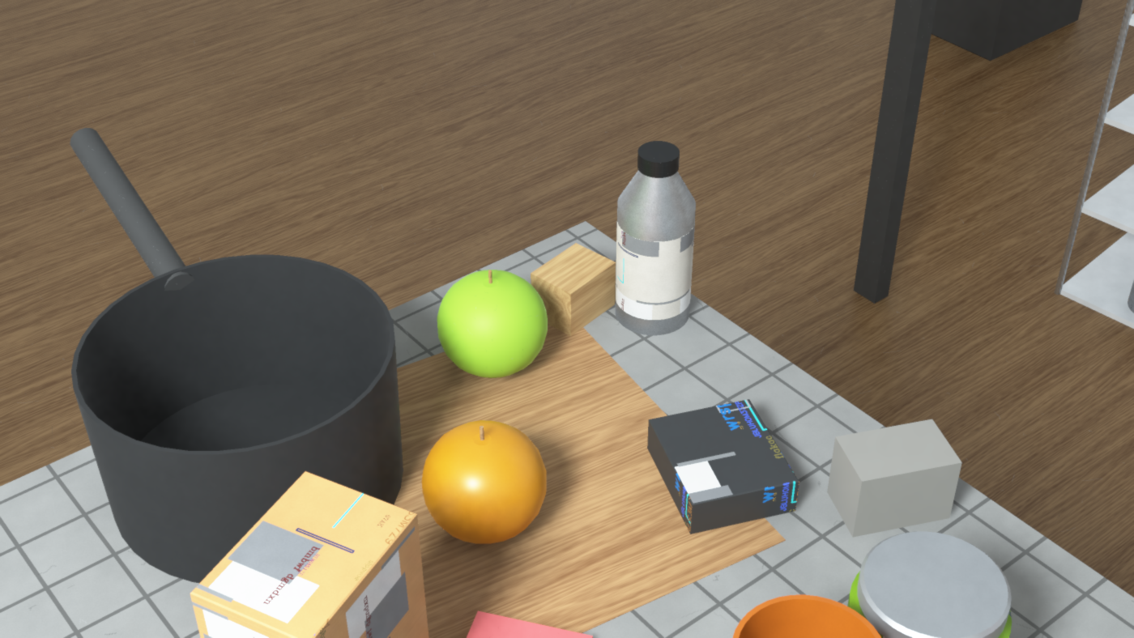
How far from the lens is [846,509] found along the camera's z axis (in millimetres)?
945

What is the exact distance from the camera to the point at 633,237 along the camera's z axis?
106.1cm

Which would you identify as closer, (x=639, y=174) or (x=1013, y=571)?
(x=1013, y=571)

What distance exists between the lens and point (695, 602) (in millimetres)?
899

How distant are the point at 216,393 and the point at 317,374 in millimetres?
75

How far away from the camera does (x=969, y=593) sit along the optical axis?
77.5 cm

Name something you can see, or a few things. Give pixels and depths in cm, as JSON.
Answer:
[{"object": "block", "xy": [893, 477], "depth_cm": 91.7}, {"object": "box", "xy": [722, 466], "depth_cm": 95.3}]

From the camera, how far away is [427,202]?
104.52 inches

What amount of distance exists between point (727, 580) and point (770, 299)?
1.54 meters

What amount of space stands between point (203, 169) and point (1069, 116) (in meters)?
1.70

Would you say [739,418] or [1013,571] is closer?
[1013,571]

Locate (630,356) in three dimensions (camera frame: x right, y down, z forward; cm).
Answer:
(4.8, 2.8, 108.9)

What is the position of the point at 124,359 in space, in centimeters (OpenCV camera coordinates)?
(-29.6, 2.7, 97.3)

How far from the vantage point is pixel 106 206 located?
2.65 m

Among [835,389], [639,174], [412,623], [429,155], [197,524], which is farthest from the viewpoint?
[429,155]

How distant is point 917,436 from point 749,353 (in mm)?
180

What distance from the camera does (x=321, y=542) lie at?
73.0 centimetres

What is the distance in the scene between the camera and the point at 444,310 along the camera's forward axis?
1041 millimetres
